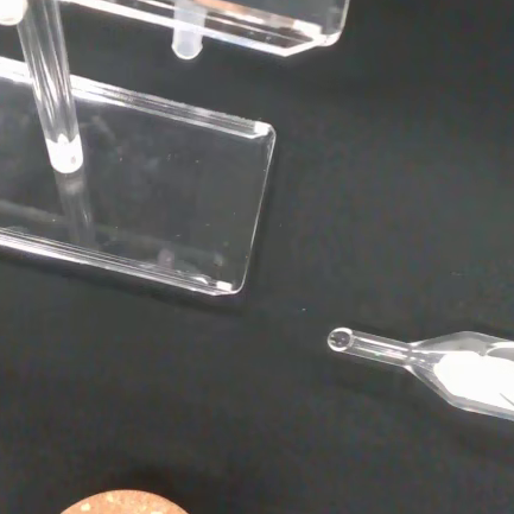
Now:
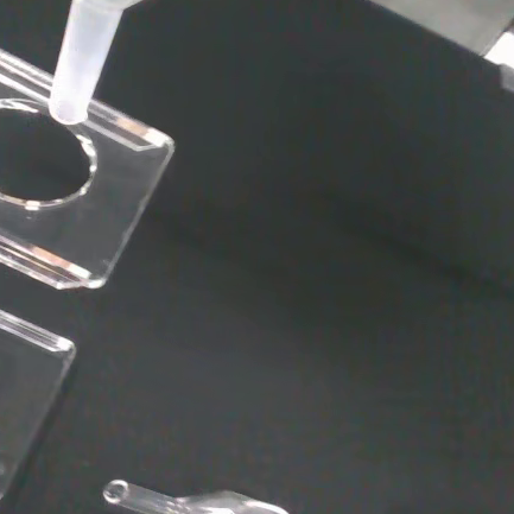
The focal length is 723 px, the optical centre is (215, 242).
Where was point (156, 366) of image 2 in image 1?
[363, 196]
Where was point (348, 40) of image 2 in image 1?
out of view
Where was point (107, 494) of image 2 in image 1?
[331, 342]
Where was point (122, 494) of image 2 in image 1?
[347, 342]
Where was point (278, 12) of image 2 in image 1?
out of view
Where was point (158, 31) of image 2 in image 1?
out of view
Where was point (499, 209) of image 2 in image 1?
out of view
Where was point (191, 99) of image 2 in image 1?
out of view
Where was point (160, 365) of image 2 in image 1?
[369, 194]
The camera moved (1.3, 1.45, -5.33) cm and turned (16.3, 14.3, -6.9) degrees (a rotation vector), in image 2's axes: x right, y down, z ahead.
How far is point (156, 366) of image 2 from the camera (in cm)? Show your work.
In image 1: (363, 196)
Lens distortion: small
Without the rotation = (363, 196) rotated by (-16.3, -14.3, 6.9) degrees = (173, 411)
Parallax in y = 411 - 366 = 45 px
Pixels from centre = 411 - 242 = 169 px
Depth = (focal length * move down - pixels from centre * move ahead) / parallax = (723 * 1.45 - 169 * (-5.33)) / 45 = (1048.35 - (-900.77)) / 45 = 1949.12 / 45 = 43.3 cm
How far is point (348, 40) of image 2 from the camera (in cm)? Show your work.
In image 1: out of view, so can't triangulate
Estimated depth ~ 71.9 cm
